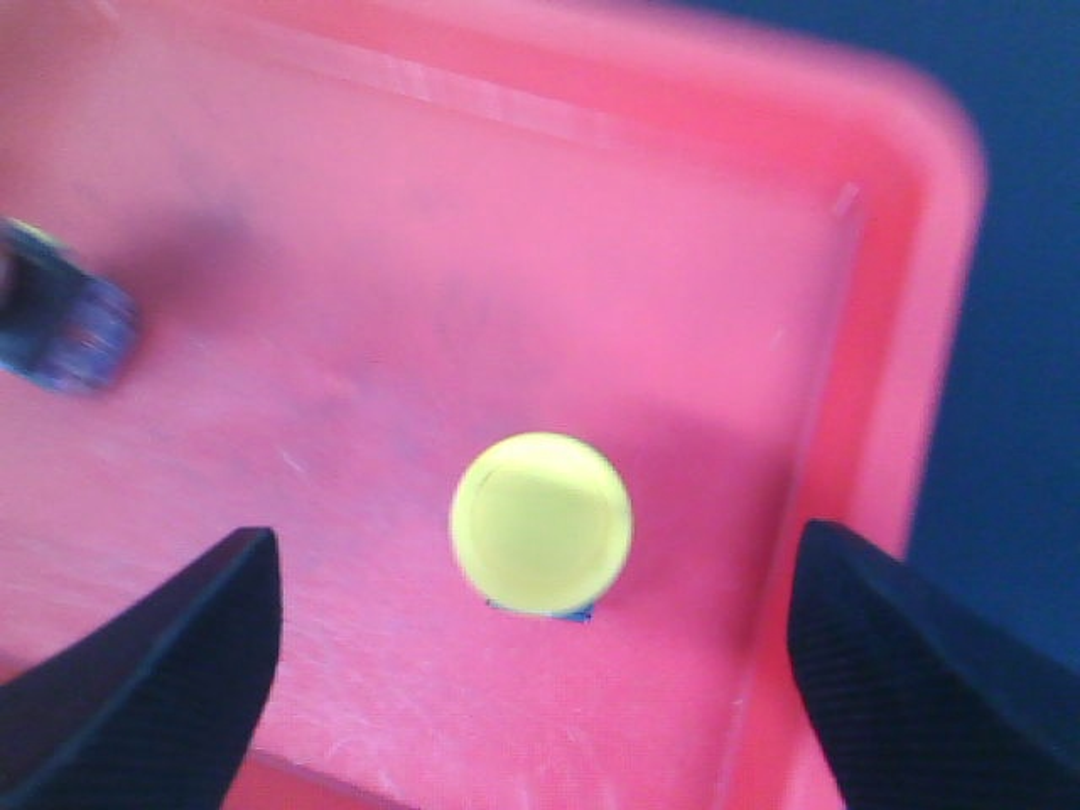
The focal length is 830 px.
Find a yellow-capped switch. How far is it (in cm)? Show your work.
Pixel: (540, 522)
Edges: (530, 615), (553, 432)
Size in pixels = √((553 - 530)² + (615 - 432)²) = 184 px
Physical size ≈ 4.1 cm
Distance = focal length · physical size / size in pixels = 830 · 4.1 / 184 = 18.5 cm
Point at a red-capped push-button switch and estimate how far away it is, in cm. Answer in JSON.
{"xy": [58, 319], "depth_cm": 23.6}
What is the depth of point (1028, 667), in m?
0.08
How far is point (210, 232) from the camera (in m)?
0.30
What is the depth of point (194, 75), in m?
0.32
